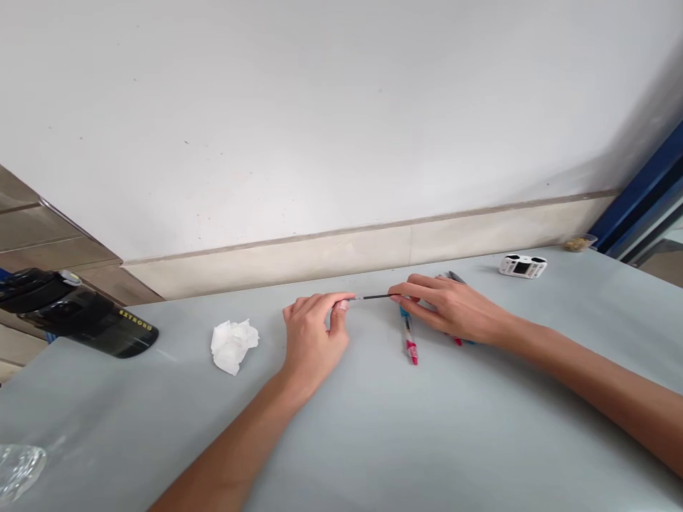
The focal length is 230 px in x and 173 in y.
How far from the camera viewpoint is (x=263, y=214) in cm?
39.1

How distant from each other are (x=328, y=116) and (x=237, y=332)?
45.3 centimetres

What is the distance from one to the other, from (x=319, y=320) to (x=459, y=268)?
31.2 centimetres

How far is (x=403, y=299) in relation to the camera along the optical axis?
32.9cm

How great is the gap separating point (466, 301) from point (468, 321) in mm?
30

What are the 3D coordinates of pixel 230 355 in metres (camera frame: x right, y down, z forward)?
(-0.166, 0.196, 0.321)

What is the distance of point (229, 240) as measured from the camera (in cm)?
42.3

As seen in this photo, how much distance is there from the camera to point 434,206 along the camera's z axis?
41.6cm

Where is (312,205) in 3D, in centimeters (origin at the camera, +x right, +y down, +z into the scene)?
(-5.0, -11.5, 38.6)

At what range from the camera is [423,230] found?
43.8cm

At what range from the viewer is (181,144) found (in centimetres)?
29.7

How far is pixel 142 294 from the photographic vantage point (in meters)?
0.778

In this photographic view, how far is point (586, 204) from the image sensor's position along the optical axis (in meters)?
0.436

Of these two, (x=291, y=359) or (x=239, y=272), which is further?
(x=239, y=272)

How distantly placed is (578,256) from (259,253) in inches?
23.57

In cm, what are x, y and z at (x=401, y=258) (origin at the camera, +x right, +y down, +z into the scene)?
(12.2, 0.7, 48.6)

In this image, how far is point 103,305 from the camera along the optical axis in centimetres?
31.3

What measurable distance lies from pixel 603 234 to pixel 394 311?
1.421 feet

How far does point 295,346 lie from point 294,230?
0.858ft
